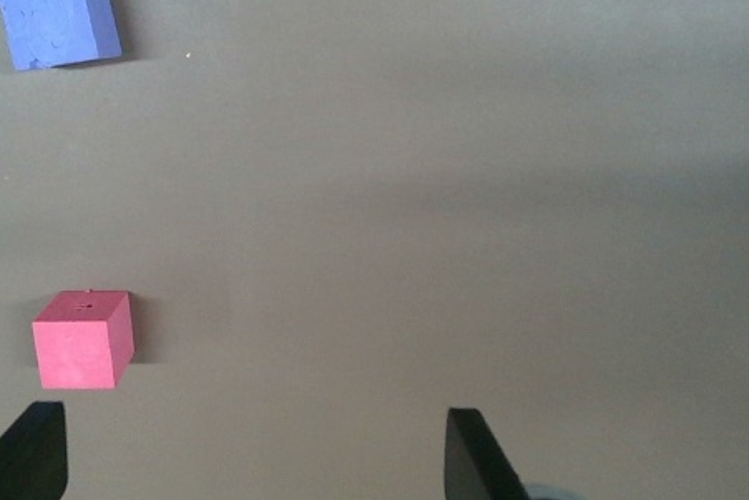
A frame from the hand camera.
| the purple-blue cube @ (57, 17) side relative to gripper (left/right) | left |
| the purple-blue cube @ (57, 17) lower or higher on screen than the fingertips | higher |
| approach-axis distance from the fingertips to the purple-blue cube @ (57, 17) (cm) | 29 |
